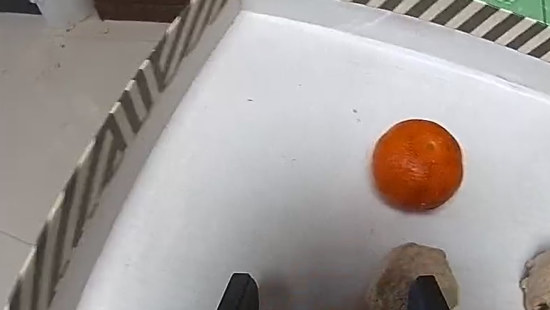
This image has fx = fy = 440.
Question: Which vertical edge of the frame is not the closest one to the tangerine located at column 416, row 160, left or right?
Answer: left

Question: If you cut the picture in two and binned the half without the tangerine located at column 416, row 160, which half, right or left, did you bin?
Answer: left

